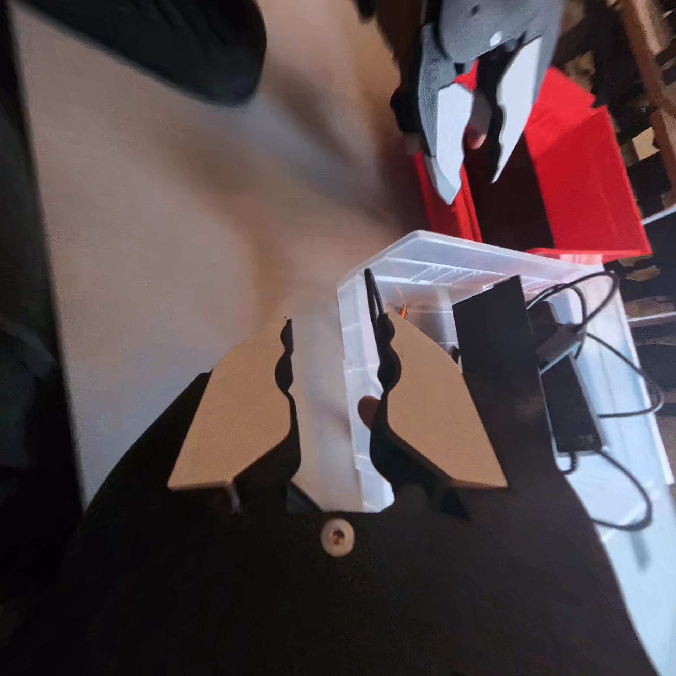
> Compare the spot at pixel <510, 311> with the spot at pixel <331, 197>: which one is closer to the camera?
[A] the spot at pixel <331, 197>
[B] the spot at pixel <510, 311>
B
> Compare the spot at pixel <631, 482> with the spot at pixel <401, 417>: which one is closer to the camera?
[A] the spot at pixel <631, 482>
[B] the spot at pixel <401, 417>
B
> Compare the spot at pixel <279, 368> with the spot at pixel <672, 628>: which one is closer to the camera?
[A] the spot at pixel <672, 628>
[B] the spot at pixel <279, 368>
B
